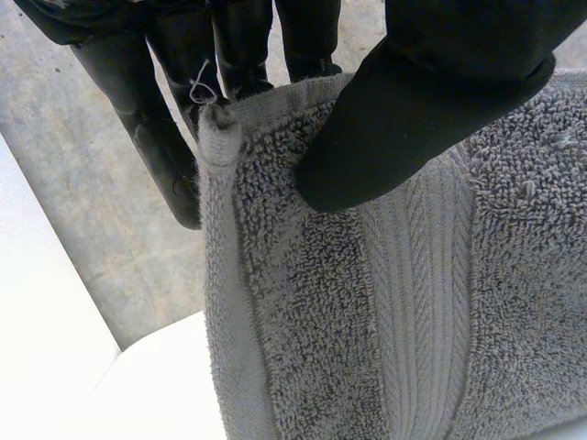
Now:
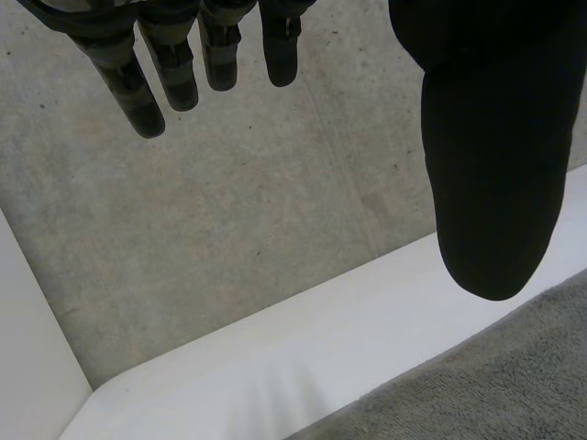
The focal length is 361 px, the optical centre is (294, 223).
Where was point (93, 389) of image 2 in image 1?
[121, 350]
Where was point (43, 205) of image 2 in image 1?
[64, 172]
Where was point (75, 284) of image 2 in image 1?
[100, 249]
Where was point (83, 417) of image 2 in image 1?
[115, 374]
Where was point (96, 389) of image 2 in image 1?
[125, 349]
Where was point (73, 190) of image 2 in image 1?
[93, 155]
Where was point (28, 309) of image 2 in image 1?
[57, 273]
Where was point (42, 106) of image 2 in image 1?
[58, 70]
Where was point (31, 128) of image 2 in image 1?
[48, 93]
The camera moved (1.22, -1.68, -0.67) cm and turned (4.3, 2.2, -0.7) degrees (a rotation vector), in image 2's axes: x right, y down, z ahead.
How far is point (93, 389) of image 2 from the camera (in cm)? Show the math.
Match in image 1: (121, 350)
Lens distortion: small
Without the rotation = (121, 350) rotated by (-4.3, -2.2, 0.7) degrees = (96, 382)
Disparity in y = 382 − 389 = -7 px, too small to triangulate
Estimated depth ≈ 62.6 cm
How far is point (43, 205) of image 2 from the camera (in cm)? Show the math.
Match in image 1: (64, 172)
Lens distortion: small
Without the rotation = (64, 172) rotated by (-4.3, -2.2, 0.7) degrees = (47, 196)
Disparity in y = 196 − 205 = -9 px, too small to triangulate
Estimated depth ≈ 59.7 cm
